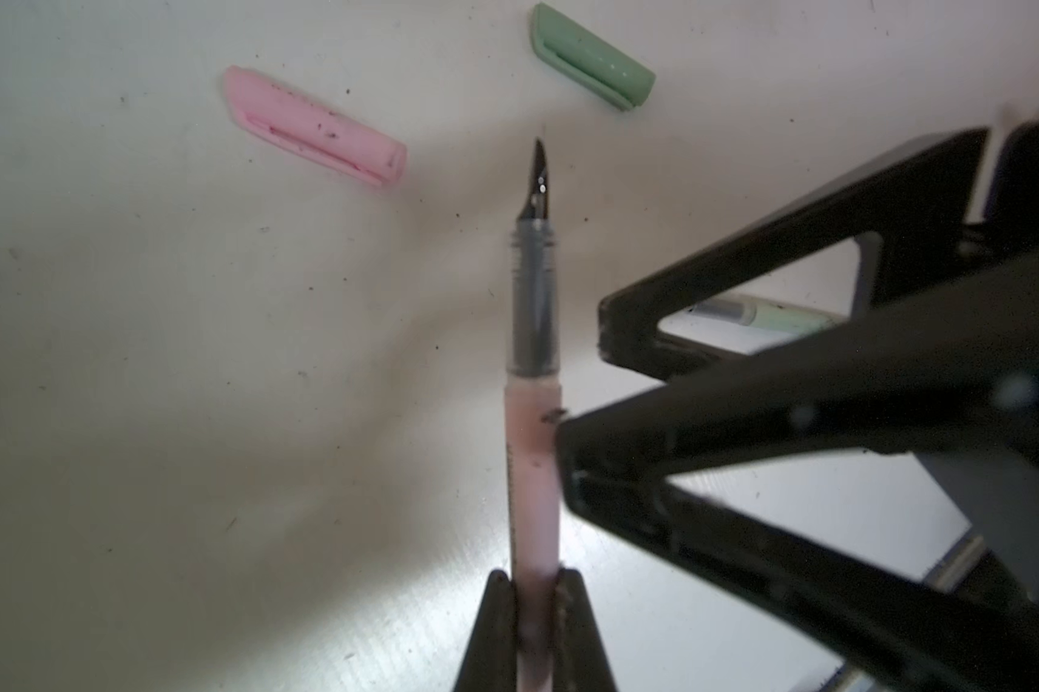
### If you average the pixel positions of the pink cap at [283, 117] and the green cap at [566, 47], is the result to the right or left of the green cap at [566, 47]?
left

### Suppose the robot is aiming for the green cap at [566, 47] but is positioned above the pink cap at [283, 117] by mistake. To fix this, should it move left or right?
right

